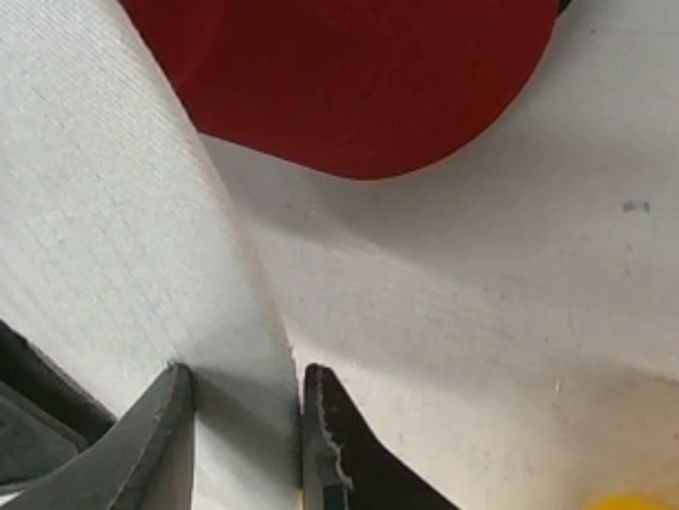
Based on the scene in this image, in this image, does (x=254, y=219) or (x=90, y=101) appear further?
(x=254, y=219)

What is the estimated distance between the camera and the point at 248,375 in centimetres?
14.2

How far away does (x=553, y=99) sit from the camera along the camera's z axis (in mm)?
225

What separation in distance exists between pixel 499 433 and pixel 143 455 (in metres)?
0.175

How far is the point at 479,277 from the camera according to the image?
25.1cm

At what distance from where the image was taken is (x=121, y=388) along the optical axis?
163 millimetres

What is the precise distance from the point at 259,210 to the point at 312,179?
0.028 metres

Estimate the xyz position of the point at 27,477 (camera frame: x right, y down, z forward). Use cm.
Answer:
(-11.4, 8.2, 31.0)

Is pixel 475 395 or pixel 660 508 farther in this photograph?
pixel 475 395

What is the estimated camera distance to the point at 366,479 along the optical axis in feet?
0.308

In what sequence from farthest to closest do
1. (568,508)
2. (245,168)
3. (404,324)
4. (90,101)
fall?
(245,168)
(404,324)
(568,508)
(90,101)

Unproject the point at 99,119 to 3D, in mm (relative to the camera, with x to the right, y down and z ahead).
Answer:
(-37, -21, 133)

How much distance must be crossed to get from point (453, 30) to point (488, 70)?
0.018 m

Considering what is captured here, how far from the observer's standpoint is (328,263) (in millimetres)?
285

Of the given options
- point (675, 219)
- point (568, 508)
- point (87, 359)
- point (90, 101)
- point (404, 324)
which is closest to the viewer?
point (90, 101)

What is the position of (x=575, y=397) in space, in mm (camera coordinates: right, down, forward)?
(64, 39, 240)

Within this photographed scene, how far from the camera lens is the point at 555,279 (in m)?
0.236

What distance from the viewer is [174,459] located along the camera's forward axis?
120mm

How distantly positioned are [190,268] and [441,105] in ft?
0.253

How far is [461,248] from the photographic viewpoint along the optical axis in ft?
0.828

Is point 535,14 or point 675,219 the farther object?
point 675,219

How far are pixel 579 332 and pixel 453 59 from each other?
9.1 centimetres

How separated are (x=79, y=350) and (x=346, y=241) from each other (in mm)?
128
